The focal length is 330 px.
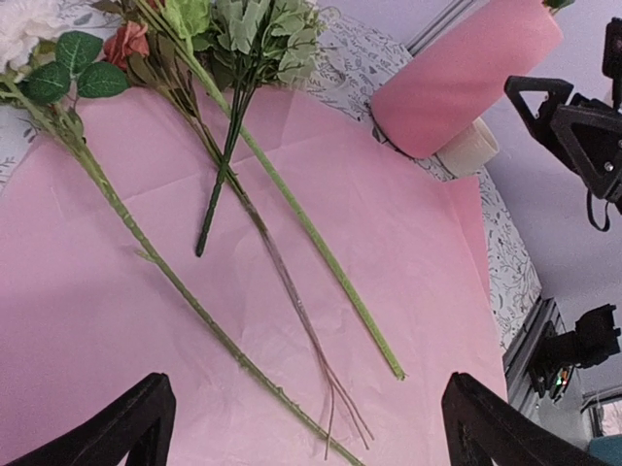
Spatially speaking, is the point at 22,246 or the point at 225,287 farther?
the point at 225,287

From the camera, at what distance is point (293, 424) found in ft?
0.635

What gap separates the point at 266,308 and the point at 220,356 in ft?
0.161

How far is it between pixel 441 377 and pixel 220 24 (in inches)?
15.84

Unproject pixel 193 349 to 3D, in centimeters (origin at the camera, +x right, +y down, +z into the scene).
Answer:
(-6.8, 7.3, 18.3)

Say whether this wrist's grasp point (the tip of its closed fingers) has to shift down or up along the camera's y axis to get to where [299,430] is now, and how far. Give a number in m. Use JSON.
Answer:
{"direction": "down", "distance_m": 0.083}

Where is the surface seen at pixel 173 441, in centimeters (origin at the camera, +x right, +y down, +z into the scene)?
(-7.5, 12.0, 14.9)

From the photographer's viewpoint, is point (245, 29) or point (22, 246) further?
point (245, 29)

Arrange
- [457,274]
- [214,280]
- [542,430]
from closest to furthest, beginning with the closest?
1. [542,430]
2. [214,280]
3. [457,274]

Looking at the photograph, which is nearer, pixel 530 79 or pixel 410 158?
pixel 530 79

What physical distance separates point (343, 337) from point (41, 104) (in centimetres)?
28.1

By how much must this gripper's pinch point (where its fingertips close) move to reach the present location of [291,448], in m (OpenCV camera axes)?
(-0.011, 0.092, 0.091)

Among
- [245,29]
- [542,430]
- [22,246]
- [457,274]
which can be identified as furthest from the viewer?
[457,274]

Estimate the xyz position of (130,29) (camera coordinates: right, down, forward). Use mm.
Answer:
(-140, -157, 204)

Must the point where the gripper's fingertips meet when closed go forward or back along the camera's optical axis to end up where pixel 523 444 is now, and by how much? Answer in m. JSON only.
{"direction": "back", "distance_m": 0.043}

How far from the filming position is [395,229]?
0.349 m

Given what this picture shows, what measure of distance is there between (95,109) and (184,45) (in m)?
0.094

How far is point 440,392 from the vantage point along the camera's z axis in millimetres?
282

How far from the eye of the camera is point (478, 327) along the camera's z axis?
366 mm

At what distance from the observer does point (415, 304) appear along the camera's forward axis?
31.5cm

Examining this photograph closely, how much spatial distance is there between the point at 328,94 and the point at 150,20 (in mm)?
241

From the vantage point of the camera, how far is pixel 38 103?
16.2 cm

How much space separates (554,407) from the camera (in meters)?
0.423

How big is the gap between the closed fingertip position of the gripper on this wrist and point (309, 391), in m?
0.133

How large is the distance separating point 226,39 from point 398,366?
32.6 cm

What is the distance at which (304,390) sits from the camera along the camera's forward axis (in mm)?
210

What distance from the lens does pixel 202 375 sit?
0.584ft
